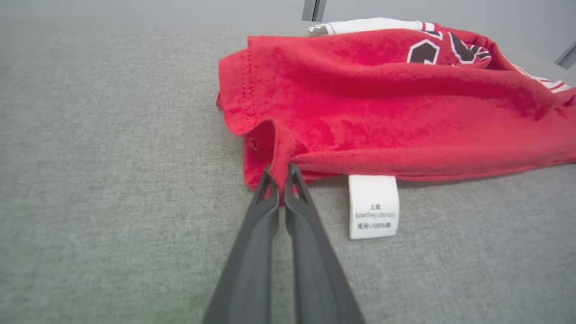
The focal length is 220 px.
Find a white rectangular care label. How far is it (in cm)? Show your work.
Pixel: (375, 200)
Edge pixels: (373, 175), (374, 237)
Size in the image = √((374 − 373)² + (237 − 175)²) = 62 px
True size ≈ 3.1 cm
Distance from the camera = focal length × true size ÷ size in the image = 220 × 3.1 ÷ 62 = 11.0 cm
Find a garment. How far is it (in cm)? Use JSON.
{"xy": [407, 104], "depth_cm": 15.0}
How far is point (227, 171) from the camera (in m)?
0.123
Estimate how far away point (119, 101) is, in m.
0.149
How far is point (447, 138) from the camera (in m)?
0.144
